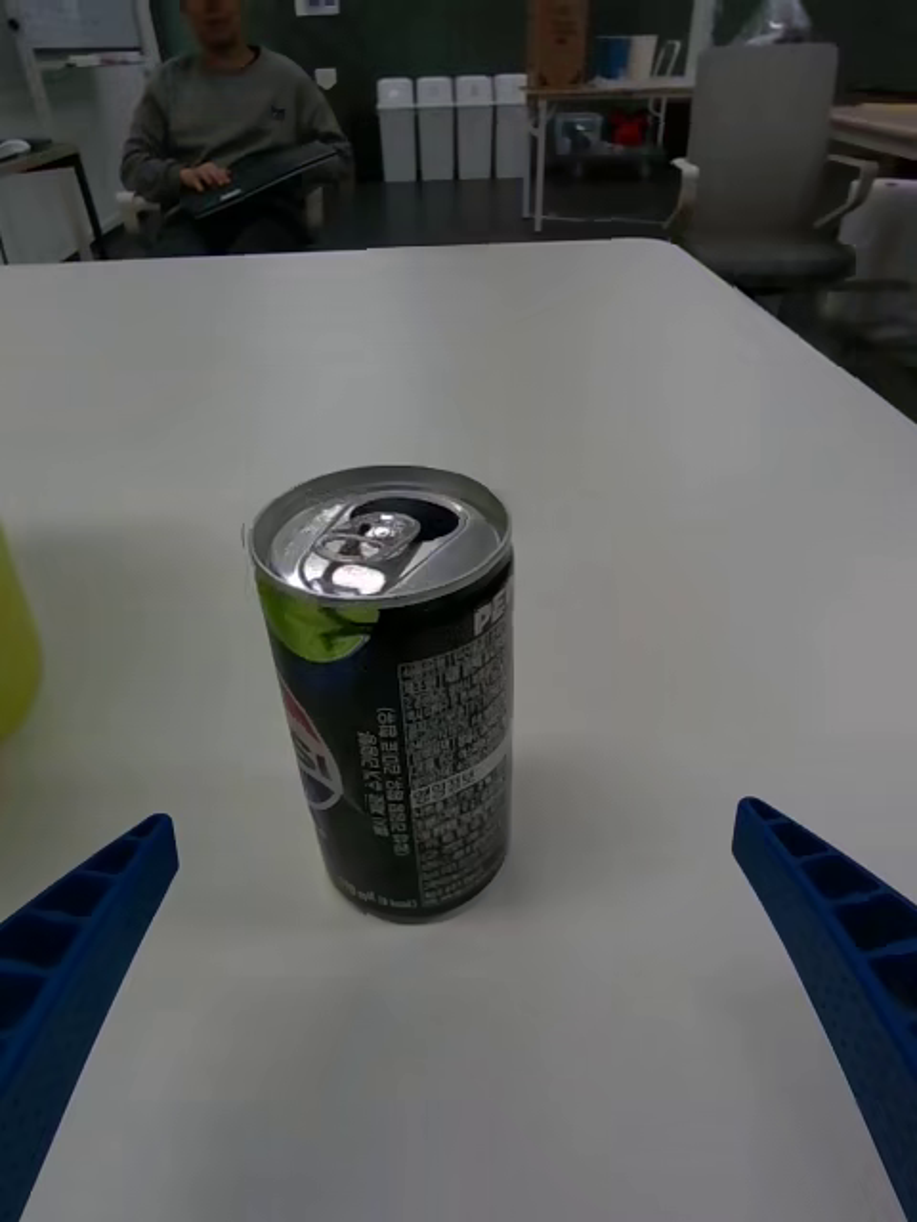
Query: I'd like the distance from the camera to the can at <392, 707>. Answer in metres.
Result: 0.149
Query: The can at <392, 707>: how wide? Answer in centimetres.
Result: 5.1
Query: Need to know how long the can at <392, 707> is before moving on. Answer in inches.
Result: 4.5
